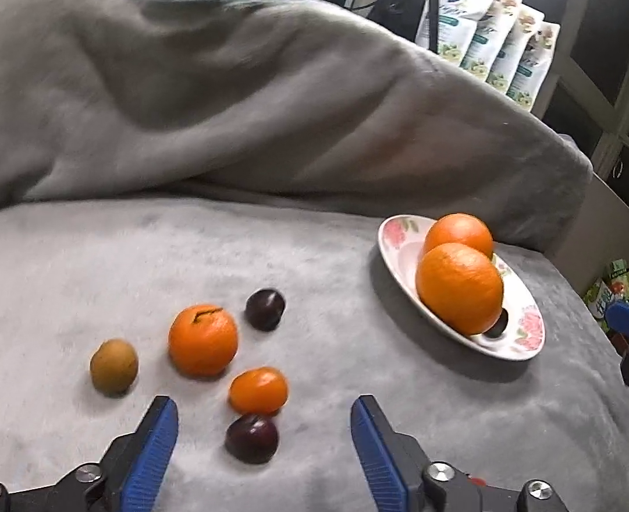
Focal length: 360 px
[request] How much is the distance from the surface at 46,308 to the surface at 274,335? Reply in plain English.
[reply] The 3D distance between the surface at 46,308 and the surface at 274,335 comes to 14.2 cm.
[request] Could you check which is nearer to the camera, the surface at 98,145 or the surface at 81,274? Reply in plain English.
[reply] Depth-wise, of the surface at 98,145 and the surface at 81,274, the nearer is the surface at 81,274.
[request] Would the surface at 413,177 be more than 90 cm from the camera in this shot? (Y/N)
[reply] N
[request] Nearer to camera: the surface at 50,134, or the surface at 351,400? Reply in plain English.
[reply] Of the two, the surface at 50,134 and the surface at 351,400, the one nearest the camera is the surface at 351,400.
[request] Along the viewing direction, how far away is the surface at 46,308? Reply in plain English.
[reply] The distance from the camera to the surface at 46,308 is 16.6 cm.
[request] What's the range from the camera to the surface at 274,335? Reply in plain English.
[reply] The estimated depth of the surface at 274,335 from the camera is 21.1 cm.
